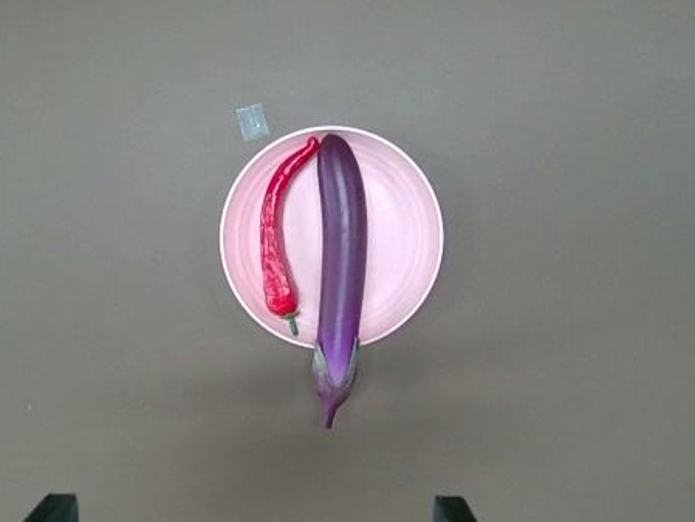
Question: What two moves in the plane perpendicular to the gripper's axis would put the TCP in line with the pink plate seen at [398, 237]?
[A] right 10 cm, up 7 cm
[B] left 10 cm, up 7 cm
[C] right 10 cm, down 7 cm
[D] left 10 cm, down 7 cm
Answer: A

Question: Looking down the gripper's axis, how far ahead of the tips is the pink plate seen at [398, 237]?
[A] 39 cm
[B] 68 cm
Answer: A

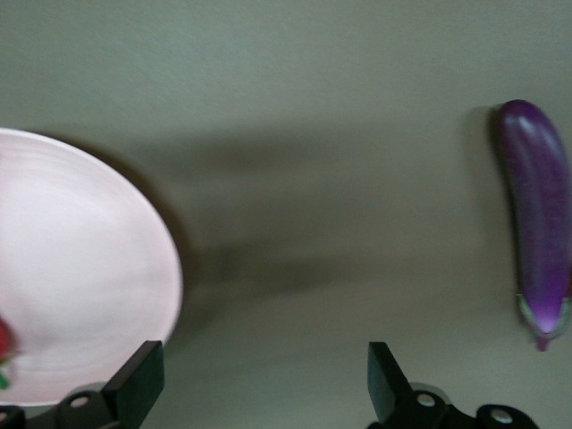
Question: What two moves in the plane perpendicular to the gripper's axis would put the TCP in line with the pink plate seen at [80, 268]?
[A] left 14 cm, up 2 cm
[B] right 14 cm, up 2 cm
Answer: A

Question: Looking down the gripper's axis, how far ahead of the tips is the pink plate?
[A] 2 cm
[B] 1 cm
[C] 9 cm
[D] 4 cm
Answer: C

